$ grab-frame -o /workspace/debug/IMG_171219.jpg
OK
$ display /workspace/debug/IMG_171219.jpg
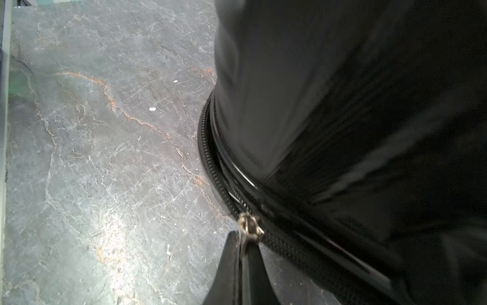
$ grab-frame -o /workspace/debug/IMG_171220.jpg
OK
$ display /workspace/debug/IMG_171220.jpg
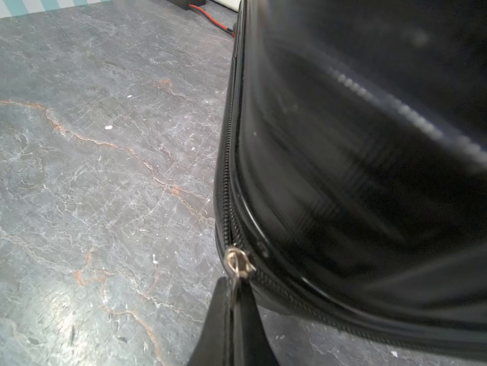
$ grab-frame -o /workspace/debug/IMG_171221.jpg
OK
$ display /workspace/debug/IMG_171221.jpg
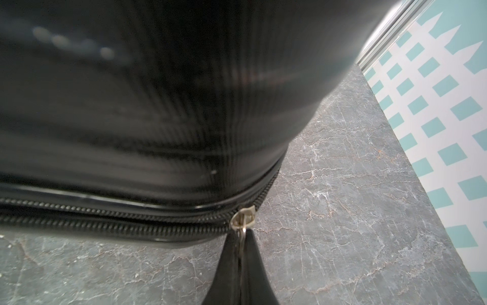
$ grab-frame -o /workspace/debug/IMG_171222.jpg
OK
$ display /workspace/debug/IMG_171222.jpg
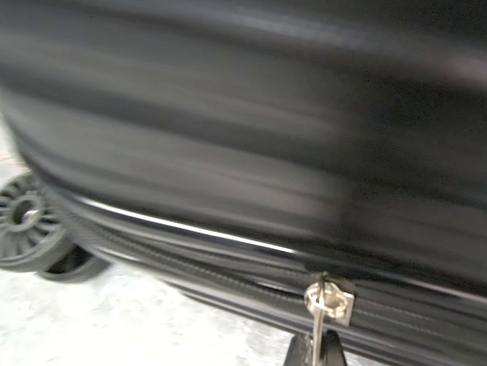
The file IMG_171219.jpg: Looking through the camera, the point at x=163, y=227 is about 16.9 centimeters away.
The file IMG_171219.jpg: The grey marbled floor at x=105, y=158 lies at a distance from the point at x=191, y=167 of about 9.9 centimeters.
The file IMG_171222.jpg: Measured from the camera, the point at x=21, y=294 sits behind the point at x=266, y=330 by 3.4 centimeters.
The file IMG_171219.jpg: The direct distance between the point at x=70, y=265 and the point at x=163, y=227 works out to 7.7 centimeters.
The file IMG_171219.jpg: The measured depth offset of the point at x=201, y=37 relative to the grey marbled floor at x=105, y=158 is 14.6 centimeters.
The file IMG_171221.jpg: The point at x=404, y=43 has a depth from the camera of 44.7 centimeters.
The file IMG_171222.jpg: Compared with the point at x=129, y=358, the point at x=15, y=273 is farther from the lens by 3.7 centimeters.
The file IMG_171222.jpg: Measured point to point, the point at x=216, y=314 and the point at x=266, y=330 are 3.1 centimeters apart.
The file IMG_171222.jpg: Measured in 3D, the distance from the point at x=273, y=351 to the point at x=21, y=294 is 15.2 centimeters.
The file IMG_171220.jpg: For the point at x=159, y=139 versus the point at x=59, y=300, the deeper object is the point at x=159, y=139.
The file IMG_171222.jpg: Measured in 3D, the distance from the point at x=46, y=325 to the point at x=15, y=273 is 4.1 centimeters.
